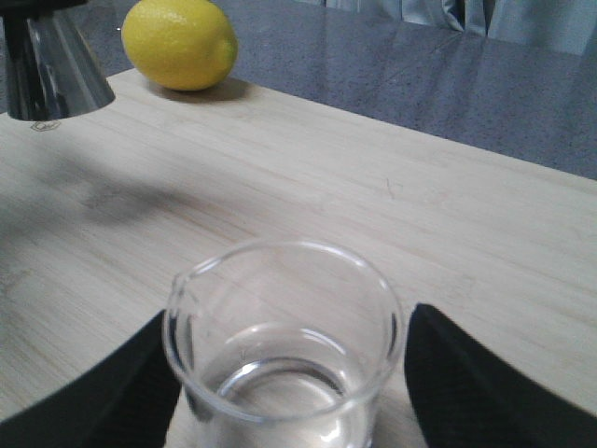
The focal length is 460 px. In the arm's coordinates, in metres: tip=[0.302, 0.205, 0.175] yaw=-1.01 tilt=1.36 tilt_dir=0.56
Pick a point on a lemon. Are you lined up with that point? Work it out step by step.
Lemon: at (181, 42)
Going straight down, the gripper lands at: (304, 417)
Gap right in the image ≈ -0.075 m
Gap up in the image ≈ 0.231 m
Image right, in the arm's axes = (cos(yaw), sin(yaw)) = (cos(-1.01), sin(-1.01)) = (0.532, -0.847)
Image up, in the arm's axes = (-sin(yaw), cos(yaw)) = (0.847, 0.532)
Move = gap right × image right + gap up × image up = -0.075 × (0.532, -0.847) + 0.231 × (0.847, 0.532) = (0.156, 0.186) m
New position = tip + move = (0.302, 0.205) + (0.156, 0.186) = (0.458, 0.391) m
Distance to move = √(0.156² + 0.186²) = 0.243 m
Lined up (within 0.02 m)? 0.243 ≥ 0.02, so no
